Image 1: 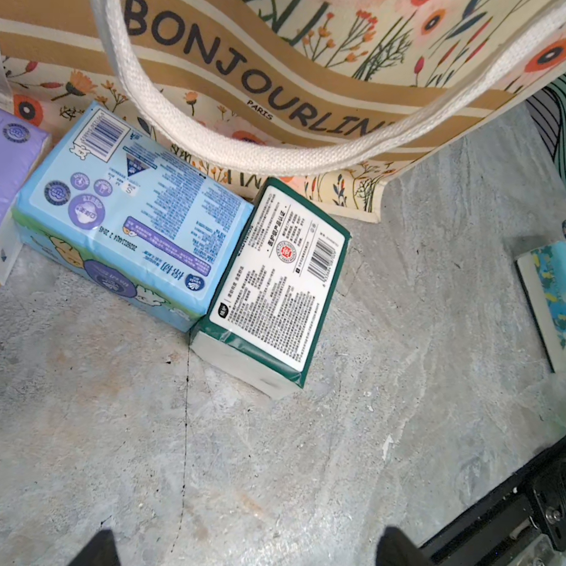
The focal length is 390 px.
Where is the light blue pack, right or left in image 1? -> Left.
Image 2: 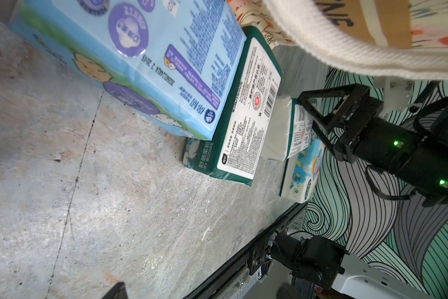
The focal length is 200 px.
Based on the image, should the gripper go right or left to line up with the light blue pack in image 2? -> Left.
